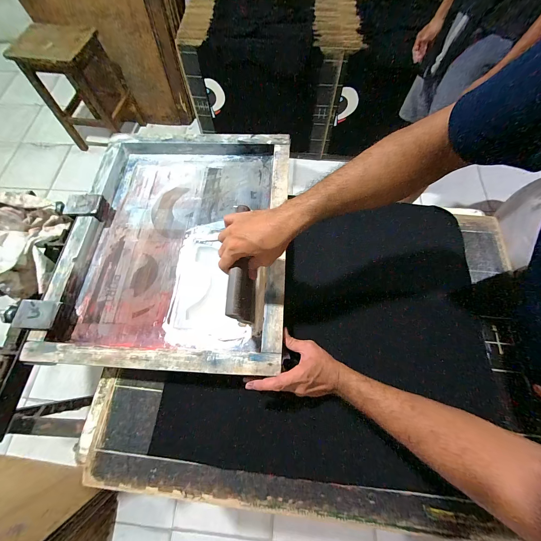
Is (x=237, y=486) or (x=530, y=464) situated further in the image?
(x=237, y=486)

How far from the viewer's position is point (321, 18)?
1.151 m

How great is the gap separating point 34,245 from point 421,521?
2.879ft

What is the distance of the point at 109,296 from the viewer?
0.491 m

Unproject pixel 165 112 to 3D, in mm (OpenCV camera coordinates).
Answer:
(-740, -1115, 1667)

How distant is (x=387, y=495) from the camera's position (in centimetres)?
37.7

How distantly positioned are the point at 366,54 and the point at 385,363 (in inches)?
54.37

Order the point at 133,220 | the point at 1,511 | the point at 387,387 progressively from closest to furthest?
the point at 387,387 → the point at 133,220 → the point at 1,511

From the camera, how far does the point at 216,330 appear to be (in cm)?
45.1

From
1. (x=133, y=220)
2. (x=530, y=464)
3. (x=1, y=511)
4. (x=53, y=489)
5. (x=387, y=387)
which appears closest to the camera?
(x=530, y=464)

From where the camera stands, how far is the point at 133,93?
4.926 ft

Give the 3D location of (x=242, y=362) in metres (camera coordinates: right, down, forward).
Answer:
(-0.047, 0.155, 0.398)

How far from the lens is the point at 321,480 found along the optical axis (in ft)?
1.280

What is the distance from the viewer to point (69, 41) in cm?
116.6

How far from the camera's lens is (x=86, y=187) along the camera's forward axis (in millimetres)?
1622

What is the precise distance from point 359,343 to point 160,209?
22.55 inches

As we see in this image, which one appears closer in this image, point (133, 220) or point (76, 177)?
point (133, 220)

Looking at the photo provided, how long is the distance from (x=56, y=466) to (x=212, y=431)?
1157 millimetres

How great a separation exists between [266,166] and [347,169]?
1.114 ft

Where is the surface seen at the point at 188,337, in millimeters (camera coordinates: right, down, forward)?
(-157, 127, 451)

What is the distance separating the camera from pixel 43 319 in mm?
437

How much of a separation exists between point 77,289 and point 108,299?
0.069m

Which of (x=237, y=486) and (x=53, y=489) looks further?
(x=53, y=489)
